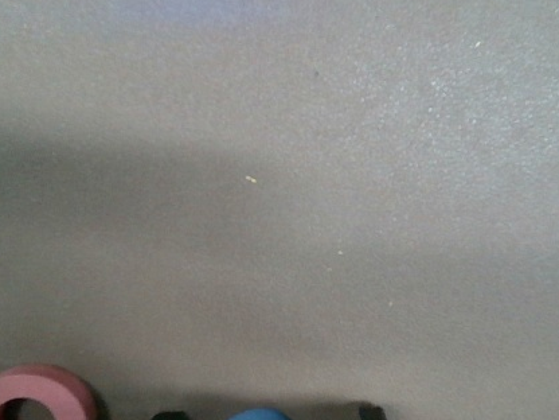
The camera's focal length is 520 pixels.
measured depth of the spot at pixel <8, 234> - 13.9 centimeters
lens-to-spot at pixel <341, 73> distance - 13.9 centimeters
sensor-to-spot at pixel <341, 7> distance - 13.7 centimeters
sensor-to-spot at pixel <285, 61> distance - 13.7 centimeters
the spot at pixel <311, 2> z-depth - 13.6 centimeters
